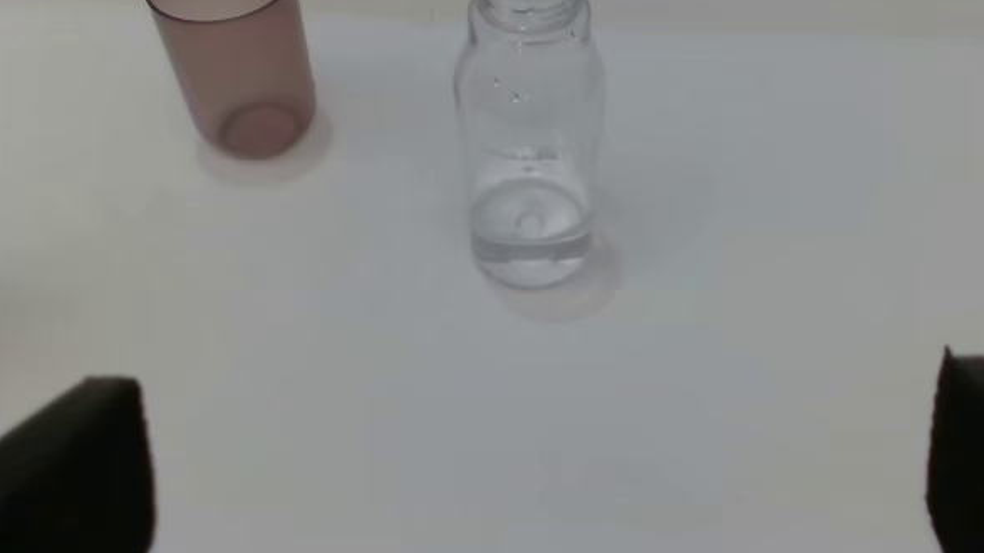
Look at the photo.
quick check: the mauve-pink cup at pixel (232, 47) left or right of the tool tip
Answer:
For alignment with the mauve-pink cup at pixel (232, 47), the direction of travel is left.
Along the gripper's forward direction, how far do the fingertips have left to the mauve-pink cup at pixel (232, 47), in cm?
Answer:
Along the tool axis, the mauve-pink cup at pixel (232, 47) sits beyond the tool tip by 36.0 cm.
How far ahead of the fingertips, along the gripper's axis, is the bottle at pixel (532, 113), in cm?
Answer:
Looking down the gripper's axis, the fingertips are behind the bottle at pixel (532, 113) by 28.3 cm.
